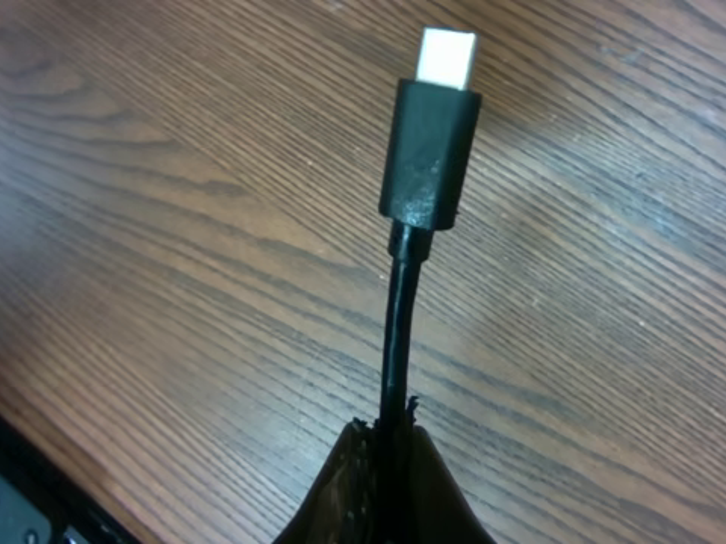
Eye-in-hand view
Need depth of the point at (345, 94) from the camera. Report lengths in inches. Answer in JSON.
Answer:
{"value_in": 8.9}
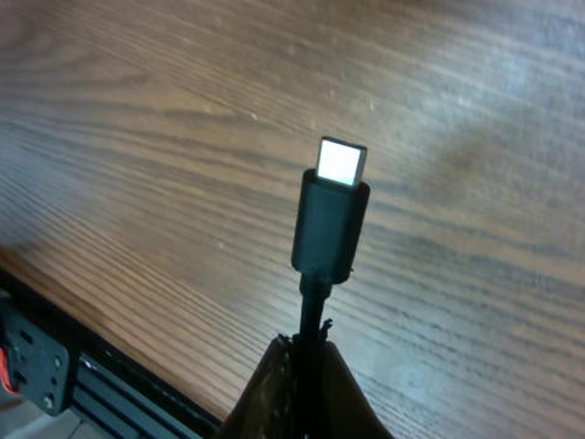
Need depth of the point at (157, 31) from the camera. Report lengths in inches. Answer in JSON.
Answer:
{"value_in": 9.8}
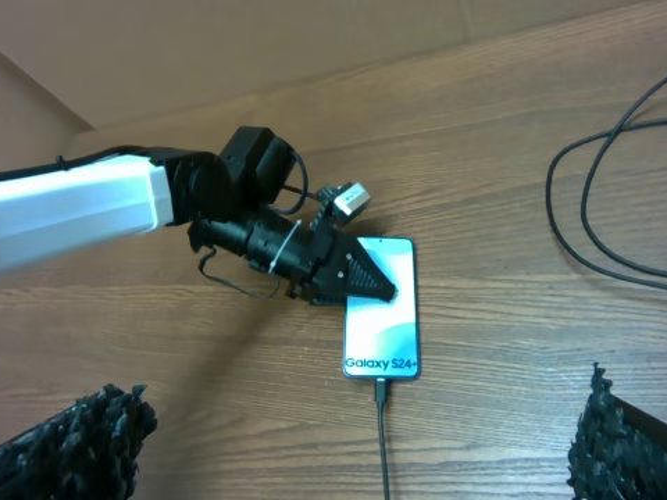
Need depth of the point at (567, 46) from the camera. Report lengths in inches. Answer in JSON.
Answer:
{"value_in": 21.7}
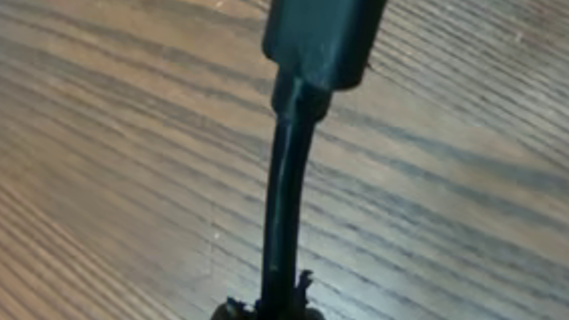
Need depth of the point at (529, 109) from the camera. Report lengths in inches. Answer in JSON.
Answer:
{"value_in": 7.6}
